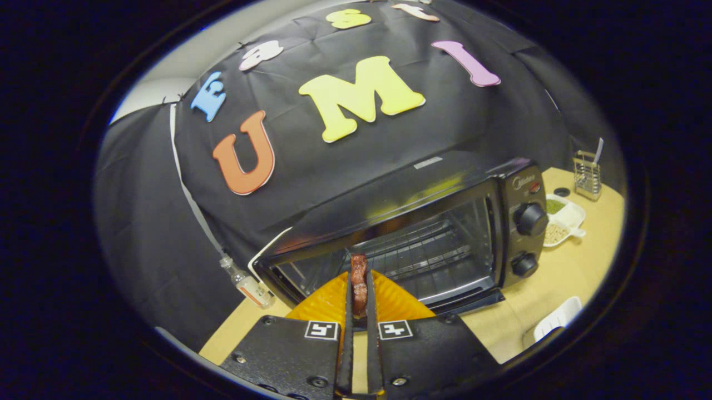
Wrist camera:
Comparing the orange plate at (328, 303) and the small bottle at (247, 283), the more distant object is the small bottle.
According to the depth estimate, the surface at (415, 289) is 222 mm from the camera.
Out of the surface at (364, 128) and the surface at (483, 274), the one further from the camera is the surface at (364, 128).
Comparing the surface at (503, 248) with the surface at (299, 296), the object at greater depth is the surface at (299, 296).
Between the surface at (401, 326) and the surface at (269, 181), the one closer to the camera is the surface at (401, 326).
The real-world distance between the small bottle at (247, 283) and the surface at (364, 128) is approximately 604 mm.
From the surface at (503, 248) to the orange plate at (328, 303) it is 176 mm.
